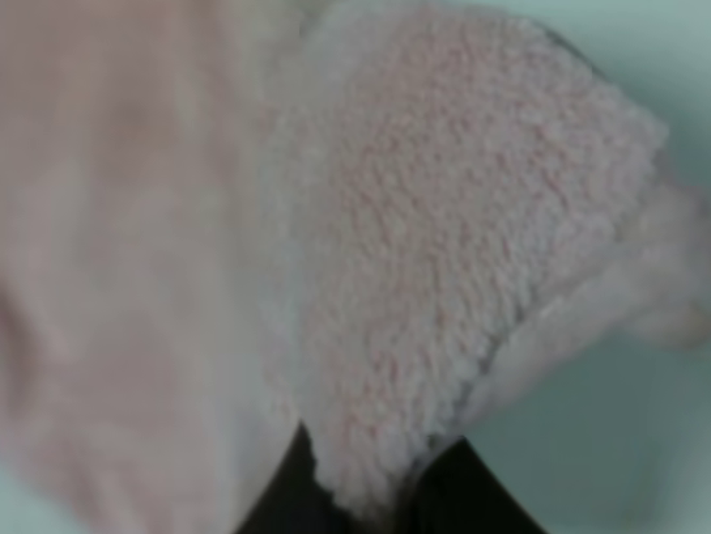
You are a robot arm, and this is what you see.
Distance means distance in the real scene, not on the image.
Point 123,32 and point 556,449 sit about 18.5 cm from each other.
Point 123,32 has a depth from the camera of 22.6 cm.
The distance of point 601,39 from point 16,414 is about 21.3 cm.
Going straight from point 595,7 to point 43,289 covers 18.6 cm.
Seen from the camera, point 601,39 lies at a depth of 24.4 cm.
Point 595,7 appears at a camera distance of 24.0 cm.
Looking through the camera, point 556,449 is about 26.2 cm away.
